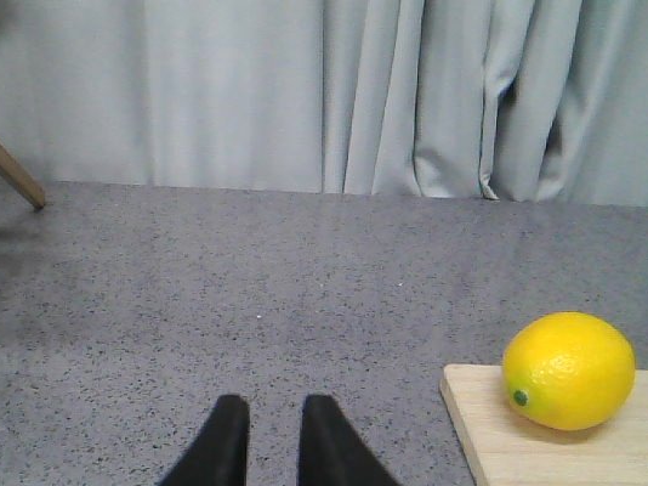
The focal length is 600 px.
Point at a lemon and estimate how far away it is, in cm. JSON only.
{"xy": [569, 363], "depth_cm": 33.5}
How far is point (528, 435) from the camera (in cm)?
36.2
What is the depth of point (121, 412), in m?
0.386
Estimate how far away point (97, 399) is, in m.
0.395
